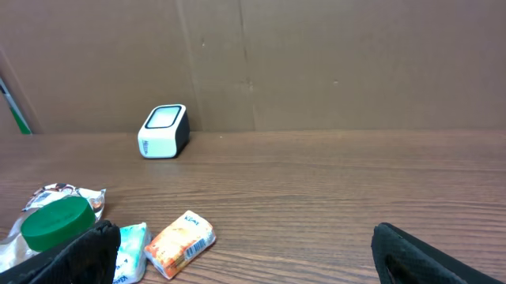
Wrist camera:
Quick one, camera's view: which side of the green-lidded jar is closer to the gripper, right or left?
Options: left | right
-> right
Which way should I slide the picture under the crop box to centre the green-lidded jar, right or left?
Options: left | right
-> right
